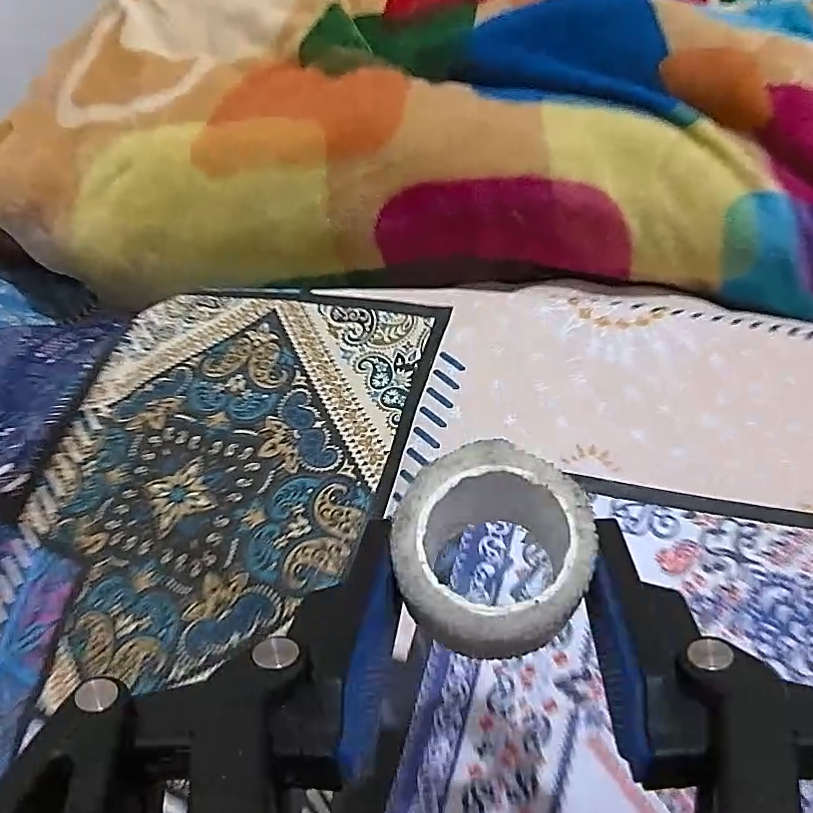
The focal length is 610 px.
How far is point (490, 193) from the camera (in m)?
0.31
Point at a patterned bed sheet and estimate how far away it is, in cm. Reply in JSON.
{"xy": [213, 464], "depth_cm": 24.7}
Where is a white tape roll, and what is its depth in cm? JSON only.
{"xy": [480, 482], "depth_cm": 11.2}
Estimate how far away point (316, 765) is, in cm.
6.3
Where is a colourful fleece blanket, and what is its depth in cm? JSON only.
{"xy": [291, 99], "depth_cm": 33.9}
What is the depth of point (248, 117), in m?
0.33
